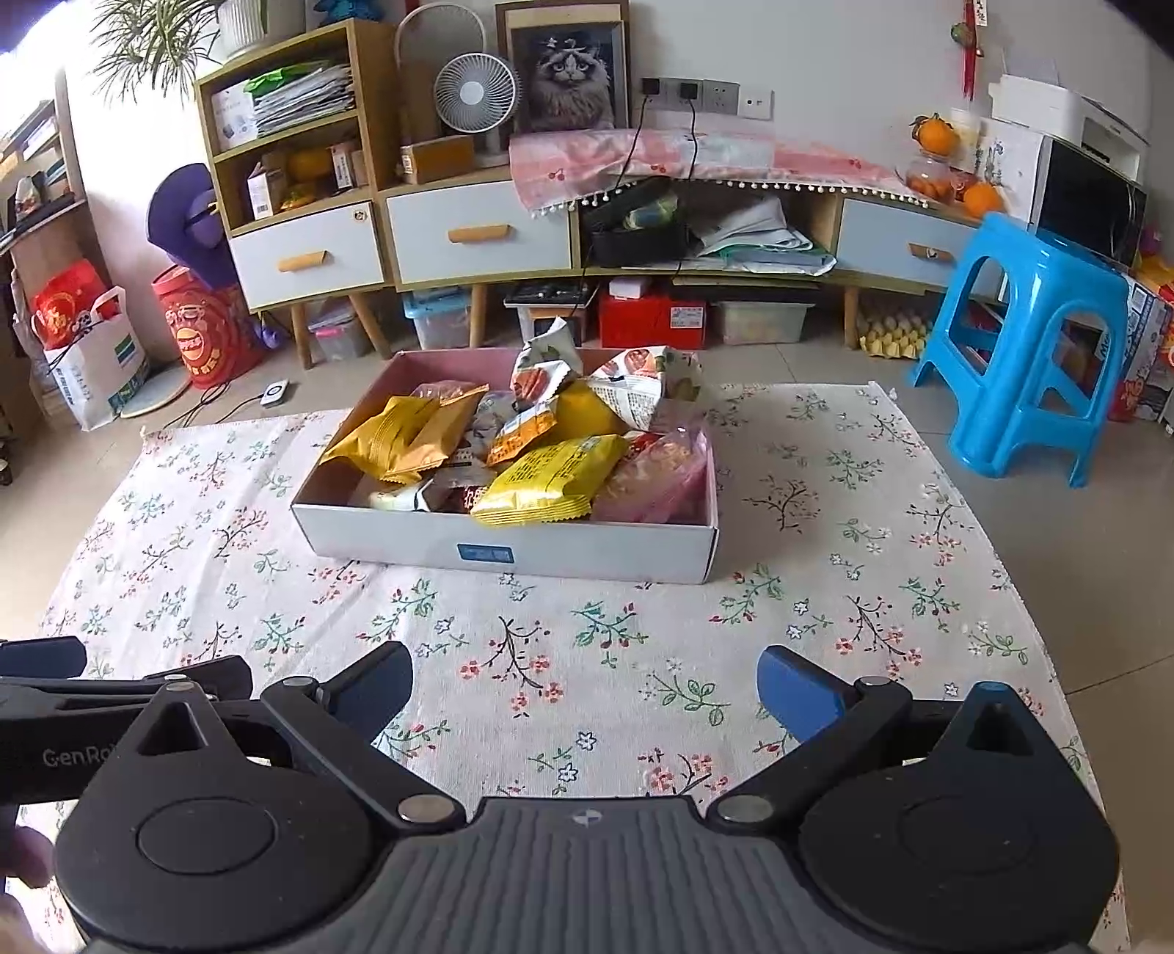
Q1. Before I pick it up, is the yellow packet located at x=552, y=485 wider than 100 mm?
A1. no

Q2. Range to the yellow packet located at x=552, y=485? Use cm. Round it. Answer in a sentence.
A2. The depth of the yellow packet located at x=552, y=485 is 26 cm.

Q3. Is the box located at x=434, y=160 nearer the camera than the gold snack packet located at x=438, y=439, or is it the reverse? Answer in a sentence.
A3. Comparing the box located at x=434, y=160 with the gold snack packet located at x=438, y=439, the nearer to the camera is the gold snack packet.

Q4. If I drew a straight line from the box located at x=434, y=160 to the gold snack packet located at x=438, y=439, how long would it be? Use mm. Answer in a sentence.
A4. Measured in 3D, the distance from the box located at x=434, y=160 to the gold snack packet located at x=438, y=439 is 870 mm.

